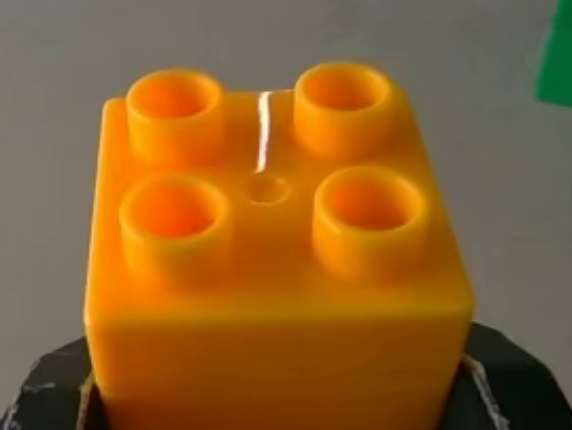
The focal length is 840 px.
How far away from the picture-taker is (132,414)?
0.077 meters

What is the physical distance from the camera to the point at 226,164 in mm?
83

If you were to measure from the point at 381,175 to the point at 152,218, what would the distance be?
0.83 inches

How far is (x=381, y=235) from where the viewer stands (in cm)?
7.2

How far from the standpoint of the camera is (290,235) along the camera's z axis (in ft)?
0.255

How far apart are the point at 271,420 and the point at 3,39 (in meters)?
0.223

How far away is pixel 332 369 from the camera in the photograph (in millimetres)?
75

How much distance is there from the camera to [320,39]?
0.255 m

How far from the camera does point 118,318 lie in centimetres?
7.1

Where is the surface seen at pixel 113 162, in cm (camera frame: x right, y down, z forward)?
(-1.7, -0.5, 8.4)

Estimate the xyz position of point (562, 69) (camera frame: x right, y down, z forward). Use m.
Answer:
(0.069, -0.036, 0.226)

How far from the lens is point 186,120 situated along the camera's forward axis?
80mm

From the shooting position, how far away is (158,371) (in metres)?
0.074

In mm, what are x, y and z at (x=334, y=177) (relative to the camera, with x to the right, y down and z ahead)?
(4, -3, 77)
